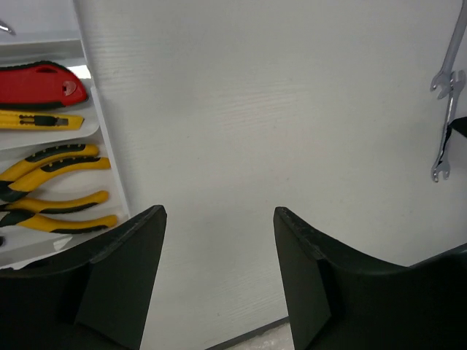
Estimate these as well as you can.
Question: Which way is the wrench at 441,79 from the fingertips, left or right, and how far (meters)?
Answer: 0.316 meters to the right

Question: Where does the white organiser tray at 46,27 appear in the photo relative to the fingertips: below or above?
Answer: Above

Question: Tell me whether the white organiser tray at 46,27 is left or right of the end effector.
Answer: Left

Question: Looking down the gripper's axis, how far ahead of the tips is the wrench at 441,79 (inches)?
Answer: 11.7 inches

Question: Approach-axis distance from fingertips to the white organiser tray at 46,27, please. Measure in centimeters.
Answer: 18.2 centimeters

